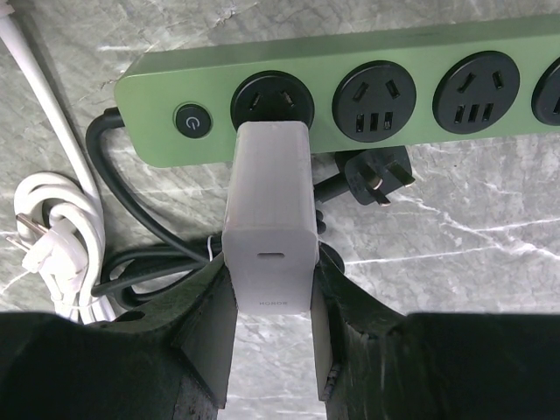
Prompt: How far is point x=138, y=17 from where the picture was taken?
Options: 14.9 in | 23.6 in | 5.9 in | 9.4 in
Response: 5.9 in

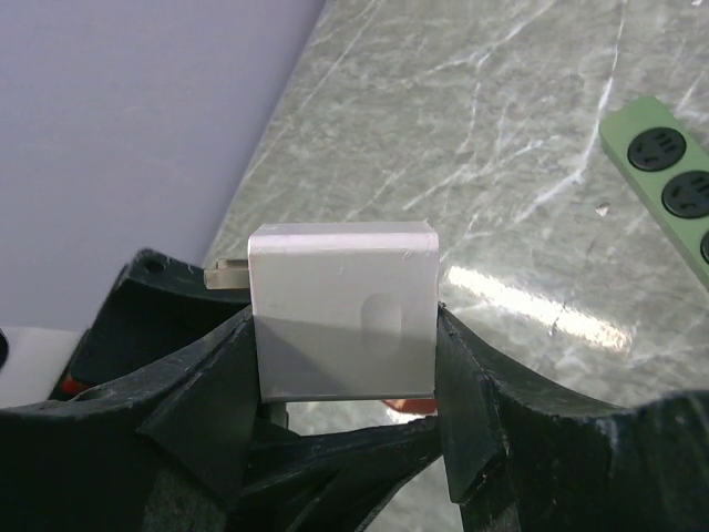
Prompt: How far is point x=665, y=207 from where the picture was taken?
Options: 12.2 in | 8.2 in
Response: 12.2 in

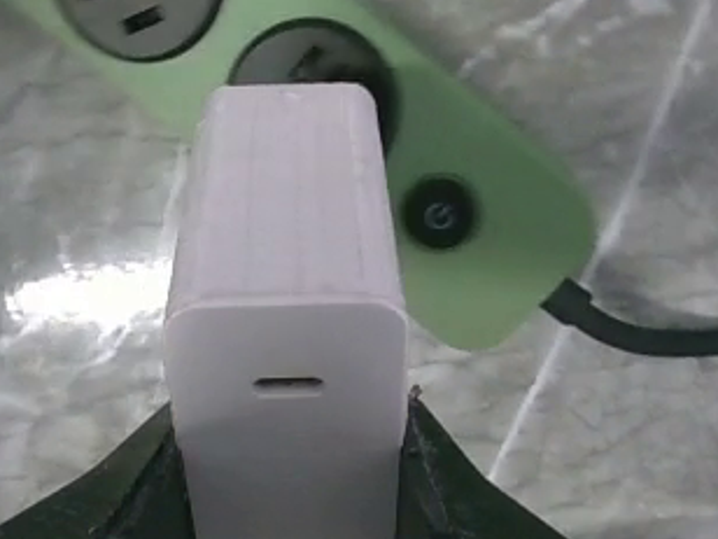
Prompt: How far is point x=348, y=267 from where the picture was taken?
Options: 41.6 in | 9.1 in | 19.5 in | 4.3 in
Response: 4.3 in

